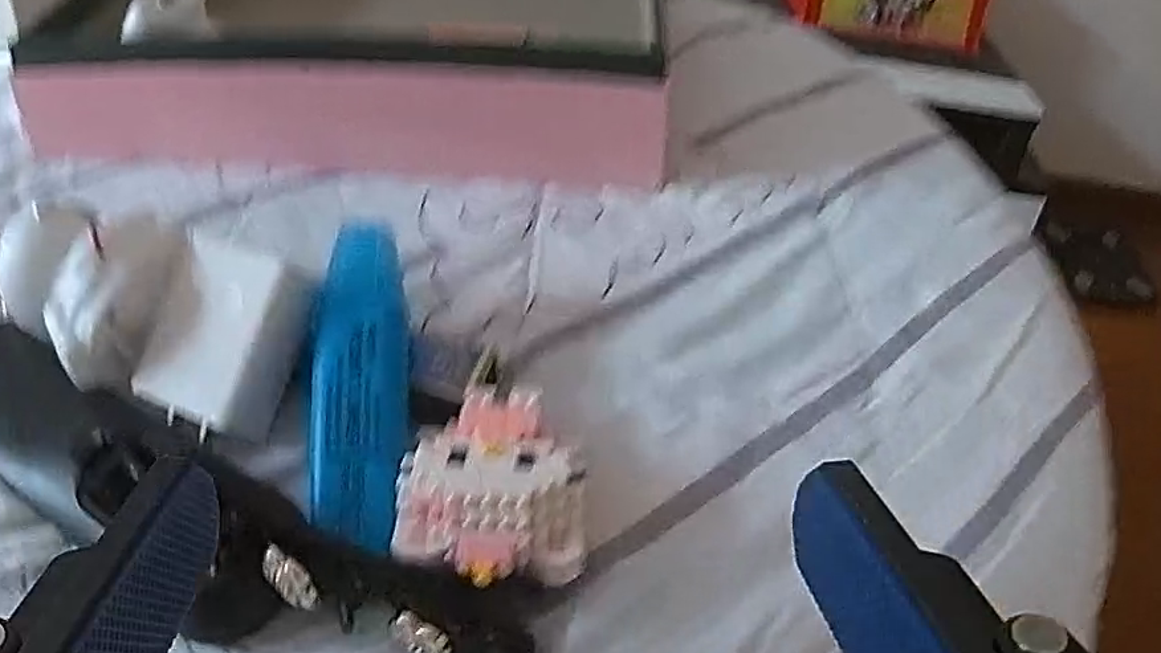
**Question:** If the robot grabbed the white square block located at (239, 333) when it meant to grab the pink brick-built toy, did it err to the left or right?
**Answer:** left

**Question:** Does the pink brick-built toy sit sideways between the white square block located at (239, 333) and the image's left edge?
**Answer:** no

